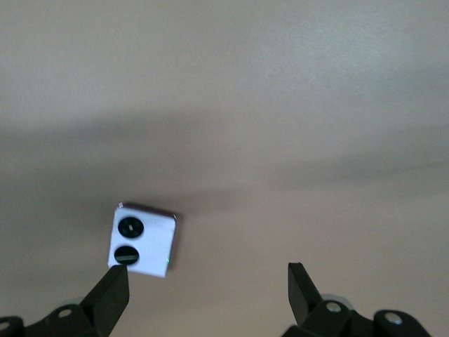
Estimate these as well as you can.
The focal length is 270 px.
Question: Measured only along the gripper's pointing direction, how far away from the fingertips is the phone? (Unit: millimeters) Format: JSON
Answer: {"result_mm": 164}

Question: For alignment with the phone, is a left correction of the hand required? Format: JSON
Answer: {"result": true}

